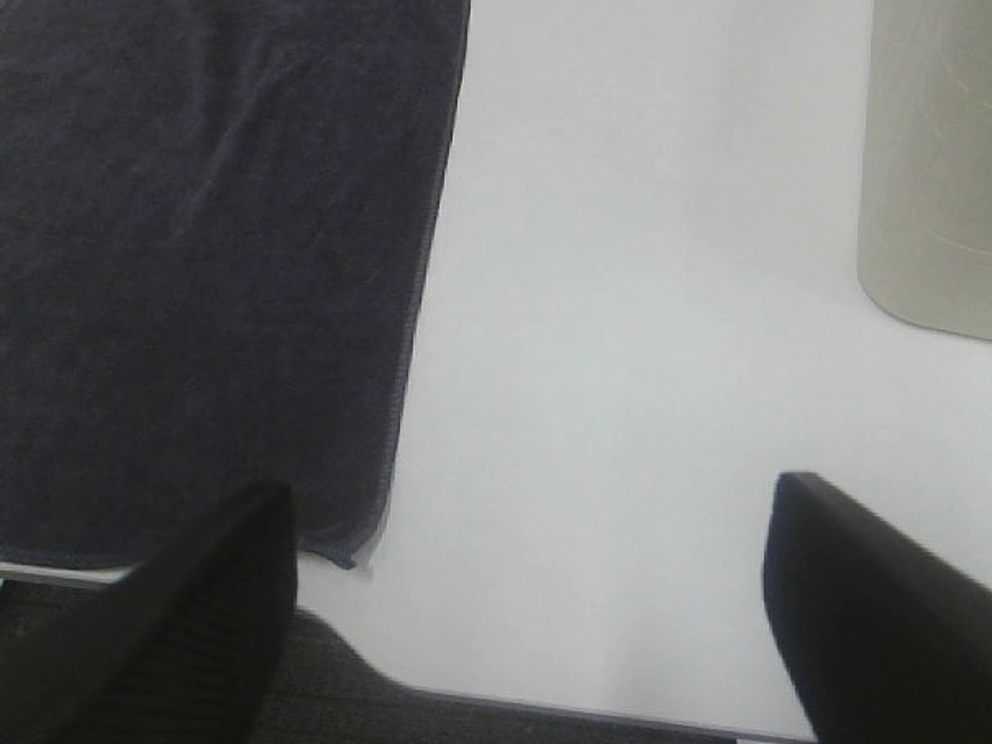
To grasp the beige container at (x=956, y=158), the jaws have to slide right.
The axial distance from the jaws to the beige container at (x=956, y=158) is 185 mm.
